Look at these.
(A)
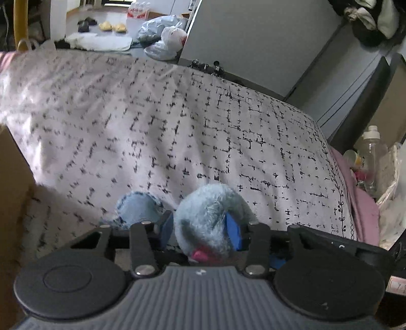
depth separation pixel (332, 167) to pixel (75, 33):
28 inches.
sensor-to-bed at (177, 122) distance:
11 inches.
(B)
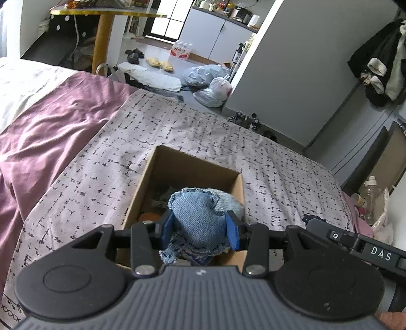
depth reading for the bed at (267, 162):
21 inches.
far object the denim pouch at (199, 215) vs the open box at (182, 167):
The open box.
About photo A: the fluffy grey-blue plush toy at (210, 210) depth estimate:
6 inches.
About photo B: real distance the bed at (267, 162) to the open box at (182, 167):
12 inches.
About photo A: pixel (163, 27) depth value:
42 inches.
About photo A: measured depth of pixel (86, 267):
2 inches.
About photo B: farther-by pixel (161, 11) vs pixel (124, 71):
27 inches.
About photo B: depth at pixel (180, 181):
13 inches.
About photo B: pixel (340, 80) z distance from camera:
43 inches.
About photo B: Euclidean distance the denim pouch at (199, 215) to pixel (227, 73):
64 inches.
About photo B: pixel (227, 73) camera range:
59 inches.
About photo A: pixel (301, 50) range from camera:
39 inches.
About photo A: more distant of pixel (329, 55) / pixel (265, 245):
Pixel (329, 55).
